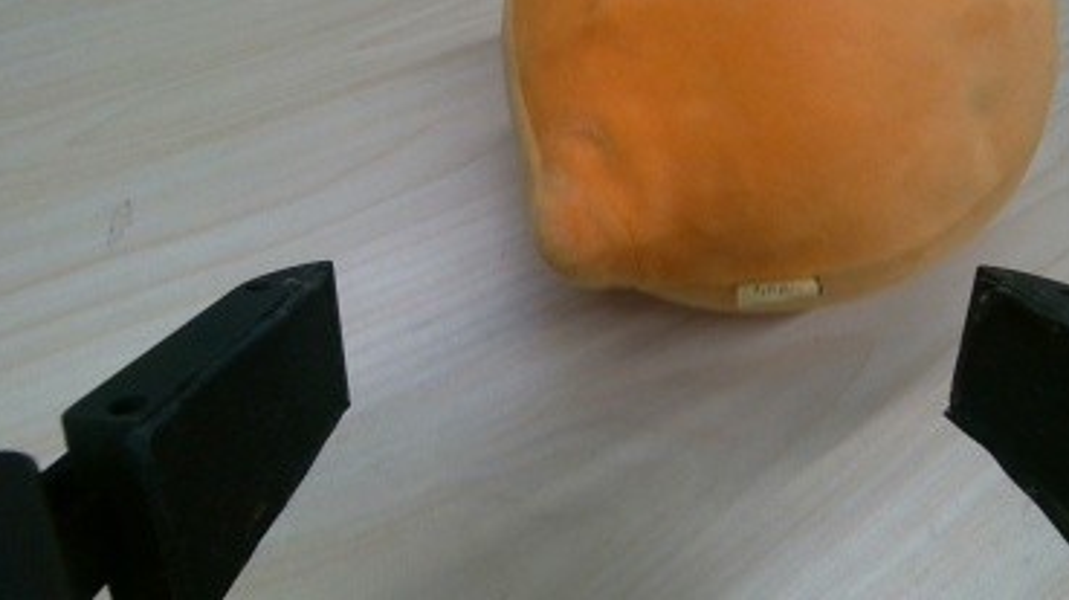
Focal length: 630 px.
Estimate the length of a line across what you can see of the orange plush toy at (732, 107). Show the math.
Real size ≈ 12.5 cm
Endpoints: (514, 107), (1047, 107)
Size in pixels = 1047 - 514 = 533 px
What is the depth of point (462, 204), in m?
0.21
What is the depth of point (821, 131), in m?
0.12
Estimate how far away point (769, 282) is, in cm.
13.9
